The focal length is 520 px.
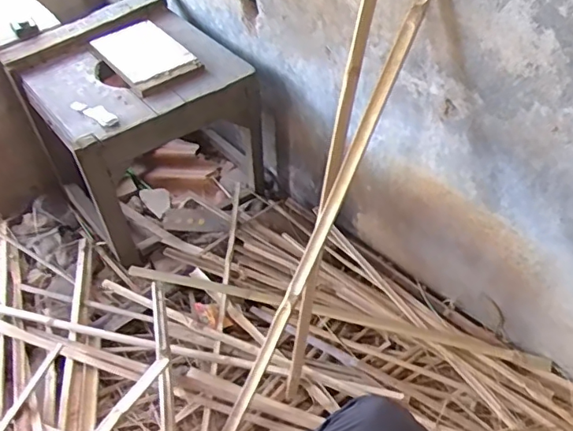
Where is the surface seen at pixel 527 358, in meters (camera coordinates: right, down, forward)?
(0.447, 0.265, 0.978)

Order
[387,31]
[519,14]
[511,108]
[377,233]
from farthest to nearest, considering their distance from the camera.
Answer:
[377,233] > [387,31] > [511,108] > [519,14]

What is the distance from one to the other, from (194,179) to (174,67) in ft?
1.392

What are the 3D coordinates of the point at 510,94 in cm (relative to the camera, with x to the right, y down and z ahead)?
(31.7, -17.1, 74.5)

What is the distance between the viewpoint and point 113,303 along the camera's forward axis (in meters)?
1.159

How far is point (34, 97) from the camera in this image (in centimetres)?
108.8

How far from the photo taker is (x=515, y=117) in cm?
76.0

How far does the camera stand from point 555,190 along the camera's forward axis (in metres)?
0.778

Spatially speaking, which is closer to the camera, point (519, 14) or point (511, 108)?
point (519, 14)

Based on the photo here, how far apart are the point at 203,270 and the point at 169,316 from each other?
13.4 centimetres

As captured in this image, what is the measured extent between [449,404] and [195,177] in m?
0.880

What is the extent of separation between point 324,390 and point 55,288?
0.656m

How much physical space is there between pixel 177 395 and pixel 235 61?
715 mm

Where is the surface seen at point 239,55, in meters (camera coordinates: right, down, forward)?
(-0.109, -0.367, 1.203)

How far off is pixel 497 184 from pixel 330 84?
38.4 centimetres

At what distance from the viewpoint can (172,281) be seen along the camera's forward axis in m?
1.166

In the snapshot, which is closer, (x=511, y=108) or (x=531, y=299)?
(x=511, y=108)

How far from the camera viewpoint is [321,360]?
3.505 ft

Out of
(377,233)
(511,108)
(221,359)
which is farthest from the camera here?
(377,233)

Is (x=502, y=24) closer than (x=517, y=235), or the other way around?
(x=502, y=24)

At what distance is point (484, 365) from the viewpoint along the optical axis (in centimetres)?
98.9

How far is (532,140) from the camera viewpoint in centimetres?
76.0

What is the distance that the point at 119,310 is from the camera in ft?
3.767
